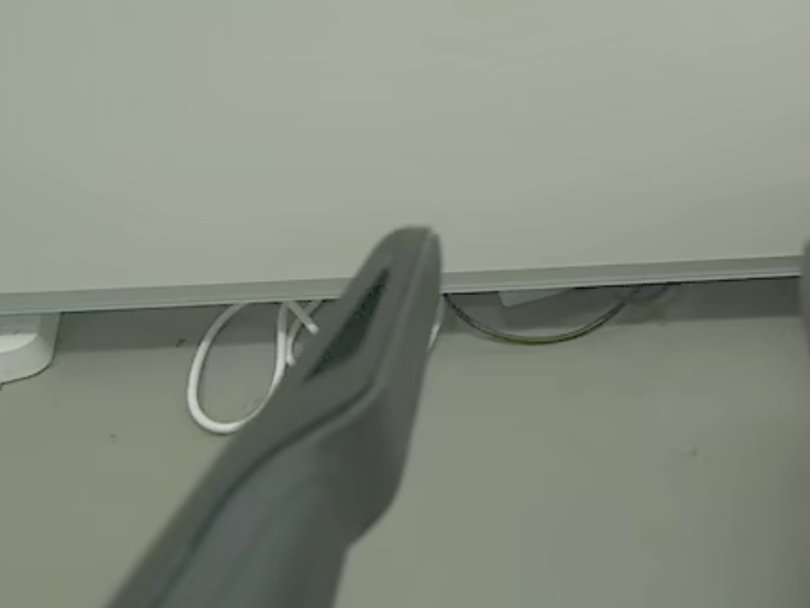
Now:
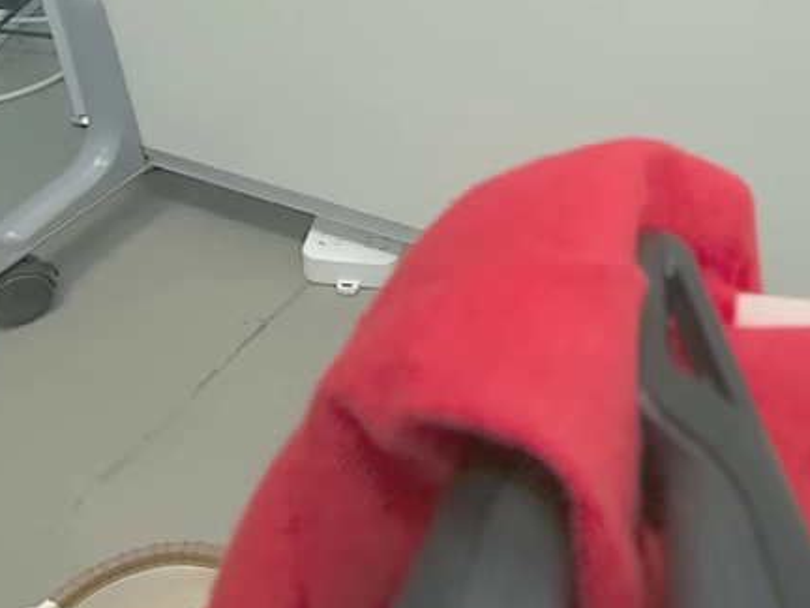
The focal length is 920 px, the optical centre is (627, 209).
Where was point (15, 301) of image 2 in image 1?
out of view
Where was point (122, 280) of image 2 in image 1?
out of view
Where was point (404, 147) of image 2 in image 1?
out of view
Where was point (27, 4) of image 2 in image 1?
out of view
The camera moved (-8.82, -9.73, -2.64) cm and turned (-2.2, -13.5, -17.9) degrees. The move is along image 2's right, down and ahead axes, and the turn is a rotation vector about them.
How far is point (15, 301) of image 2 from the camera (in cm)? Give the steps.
Same point in image 1: out of view, so can't triangulate
Depth by eye ≈ 76.6 cm
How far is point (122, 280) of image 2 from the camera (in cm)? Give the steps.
Same point in image 1: out of view, so can't triangulate
Depth by eye ≈ 83.2 cm
